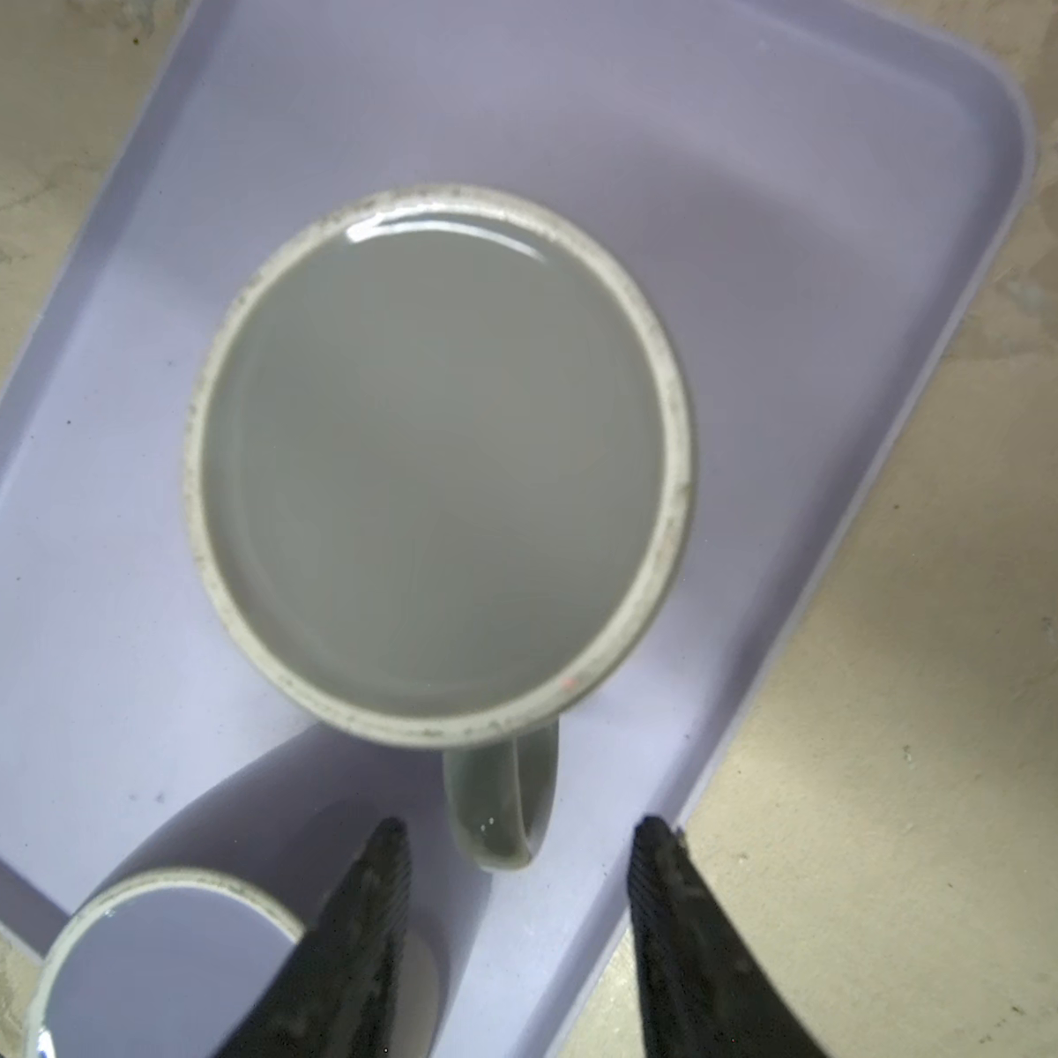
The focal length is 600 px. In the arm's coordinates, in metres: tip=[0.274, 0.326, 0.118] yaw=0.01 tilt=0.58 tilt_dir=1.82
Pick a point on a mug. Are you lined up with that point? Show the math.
Mug: pixel (438, 460)
Where the gripper would land: (559, 717)
Error right in the image ≈ -0.008 m
Error up in the image ≈ 0.057 m
Image right, in the arm's axes = (cos(yaw), sin(yaw)) = (cos(0.01), sin(0.01)) = (1.000, 0.010)
Image up, in the arm's axes = (-sin(yaw), cos(yaw)) = (-0.010, 1.000)
Move = error right × image right + error up × image up = -0.008 × (1.000, 0.010) + 0.057 × (-0.010, 1.000) = (-0.009, 0.057) m
Goal = tip + move = (0.274, 0.326) + (-0.009, 0.057) = (0.265, 0.383) m
Distance to move = √((-0.009)² + 0.057²) = 0.058 m
Lined up (within 0.02 m)? 0.058 ≥ 0.02, so no
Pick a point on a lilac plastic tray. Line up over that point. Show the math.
Lilac plastic tray: pixel (786, 152)
Where the gripper would land: (559, 717)
Error right in the image ≈ 0.074 m
Error up in the image ≈ 0.167 m
Image right, in the arm's axes = (cos(yaw), sin(yaw)) = (cos(0.01), sin(0.01)) = (1.000, 0.010)
Image up, in the arm's axes = (-sin(yaw), cos(yaw)) = (-0.010, 1.000)
Move = error right × image right + error up × image up = 0.074 × (1.000, 0.010) + 0.167 × (-0.010, 1.000) = (0.072, 0.168) m
Goal = tip + move = (0.274, 0.326) + (0.072, 0.168) = (0.346, 0.494) m
Distance to move = √(0.072² + 0.168²) = 0.183 m
Lined up before moving (within 0.02 m)? 0.183 ≥ 0.02, so no
